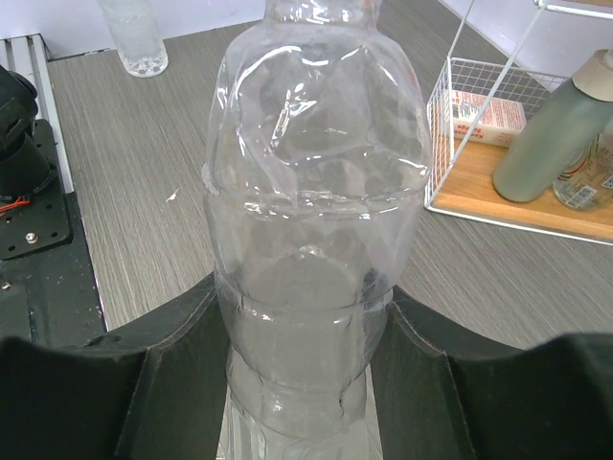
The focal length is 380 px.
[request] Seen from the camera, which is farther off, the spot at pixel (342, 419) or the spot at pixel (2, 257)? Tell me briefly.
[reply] The spot at pixel (2, 257), it's more distant.
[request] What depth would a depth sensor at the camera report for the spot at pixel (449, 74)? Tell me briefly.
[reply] The camera is 46.5 cm from the spot at pixel (449, 74).
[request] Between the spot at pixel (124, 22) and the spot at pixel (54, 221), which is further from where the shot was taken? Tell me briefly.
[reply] The spot at pixel (124, 22) is more distant.
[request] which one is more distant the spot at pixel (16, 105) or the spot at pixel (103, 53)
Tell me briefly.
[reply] The spot at pixel (103, 53), by depth.
